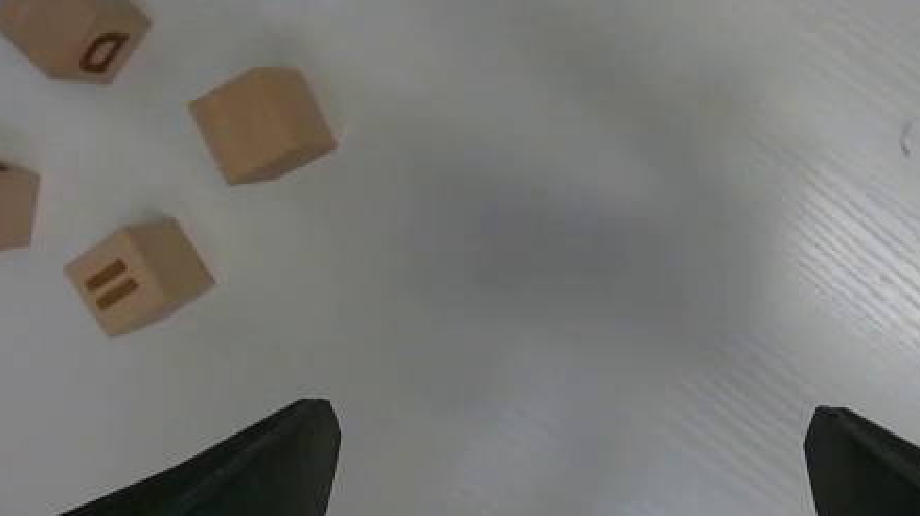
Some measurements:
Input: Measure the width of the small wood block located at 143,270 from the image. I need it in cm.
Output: 4.0 centimetres
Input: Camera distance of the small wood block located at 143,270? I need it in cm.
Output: 28.2 centimetres
